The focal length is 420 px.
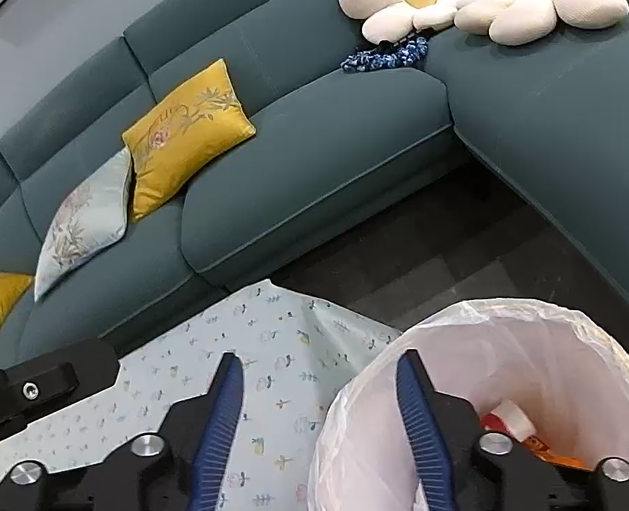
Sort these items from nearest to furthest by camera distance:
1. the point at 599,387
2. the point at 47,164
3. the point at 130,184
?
1. the point at 599,387
2. the point at 130,184
3. the point at 47,164

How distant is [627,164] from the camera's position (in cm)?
42.0

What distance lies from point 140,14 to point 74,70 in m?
0.33

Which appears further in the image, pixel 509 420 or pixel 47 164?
pixel 47 164

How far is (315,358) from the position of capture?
44.3cm

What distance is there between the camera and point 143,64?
132.0 centimetres

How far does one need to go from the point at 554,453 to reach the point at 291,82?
48.09 inches

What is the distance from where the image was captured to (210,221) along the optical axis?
3.096 ft

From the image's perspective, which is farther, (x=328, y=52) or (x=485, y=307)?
(x=328, y=52)

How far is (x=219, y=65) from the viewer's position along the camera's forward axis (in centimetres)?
123.3

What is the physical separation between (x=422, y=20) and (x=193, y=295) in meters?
1.00

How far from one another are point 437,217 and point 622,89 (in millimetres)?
702

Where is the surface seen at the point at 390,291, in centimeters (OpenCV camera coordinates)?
(19.4, 9.1, 106.4)

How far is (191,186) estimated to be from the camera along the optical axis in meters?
1.08

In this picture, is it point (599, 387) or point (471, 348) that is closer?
point (599, 387)

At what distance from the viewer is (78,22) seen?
125.4cm

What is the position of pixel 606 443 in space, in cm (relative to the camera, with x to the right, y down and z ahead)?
(25.3, 16.3, 27.7)

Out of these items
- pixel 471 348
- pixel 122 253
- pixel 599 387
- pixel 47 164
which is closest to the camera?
pixel 599 387

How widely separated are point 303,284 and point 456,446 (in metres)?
1.16

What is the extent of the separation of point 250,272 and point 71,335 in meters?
0.54

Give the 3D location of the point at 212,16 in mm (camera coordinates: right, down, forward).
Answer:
(-350, -821, 1261)

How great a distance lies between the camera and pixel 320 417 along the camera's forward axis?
1.230 feet

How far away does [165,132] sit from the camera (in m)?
1.12
